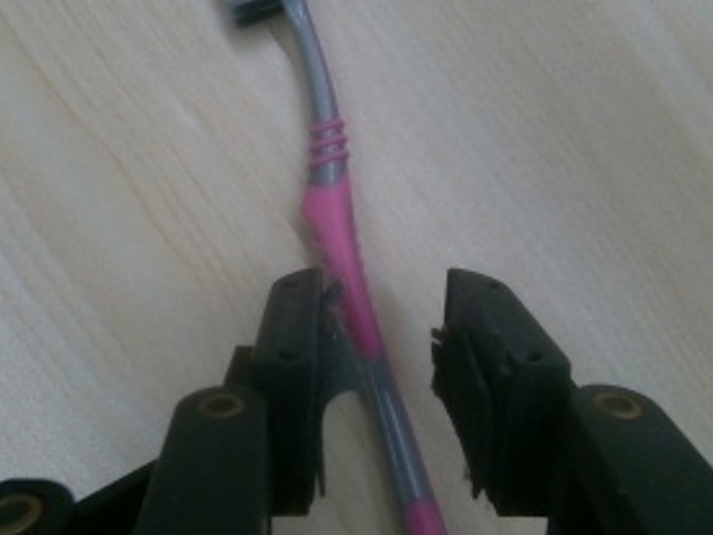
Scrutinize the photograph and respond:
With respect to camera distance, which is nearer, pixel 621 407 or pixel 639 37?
pixel 621 407

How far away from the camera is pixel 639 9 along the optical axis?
0.147 metres

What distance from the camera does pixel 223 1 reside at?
133mm

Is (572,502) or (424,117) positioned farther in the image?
(424,117)

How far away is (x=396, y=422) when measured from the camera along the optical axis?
130 mm

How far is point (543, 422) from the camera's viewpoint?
7.4 centimetres

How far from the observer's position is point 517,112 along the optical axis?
0.141m

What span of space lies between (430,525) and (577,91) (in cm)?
11.2

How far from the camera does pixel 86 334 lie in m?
0.126

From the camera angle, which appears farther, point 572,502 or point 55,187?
point 55,187

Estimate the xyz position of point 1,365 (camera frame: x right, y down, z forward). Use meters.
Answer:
(-0.081, 0.022, 0.123)

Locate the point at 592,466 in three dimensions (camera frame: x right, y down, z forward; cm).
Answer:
(2.6, 2.2, 6.3)

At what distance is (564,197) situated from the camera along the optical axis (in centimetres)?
14.2

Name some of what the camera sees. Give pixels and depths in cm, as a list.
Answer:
- handle [339, 218]: 13.0 cm

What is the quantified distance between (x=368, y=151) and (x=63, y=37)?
76mm

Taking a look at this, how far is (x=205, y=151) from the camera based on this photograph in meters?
0.131

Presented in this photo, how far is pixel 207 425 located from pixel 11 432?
8.6cm
